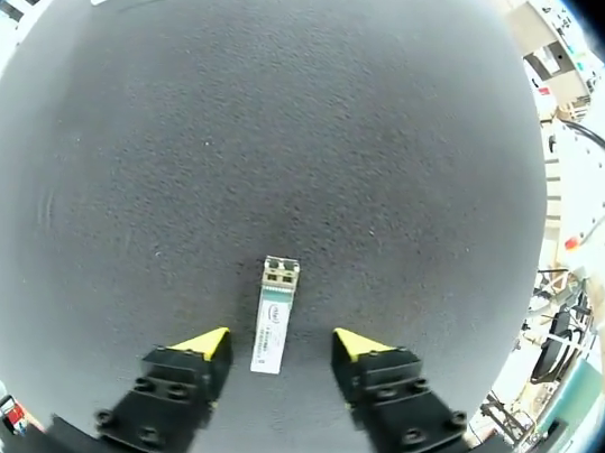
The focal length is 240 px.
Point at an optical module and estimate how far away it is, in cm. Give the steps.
Pixel: (272, 327)
Opposite edges: (258, 313), (289, 318)
Size in pixels = sqrt((289 - 258)**2 + (318 - 313)**2) = 31 px
True size ~ 1.3 cm
Distance from the camera = focal length * true size / size in pixels = 240 * 1.3 / 31 = 10.1 cm
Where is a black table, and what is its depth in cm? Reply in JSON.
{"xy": [248, 137], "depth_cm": 9.7}
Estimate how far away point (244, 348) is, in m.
0.107
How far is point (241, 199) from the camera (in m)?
0.100
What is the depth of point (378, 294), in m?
0.107
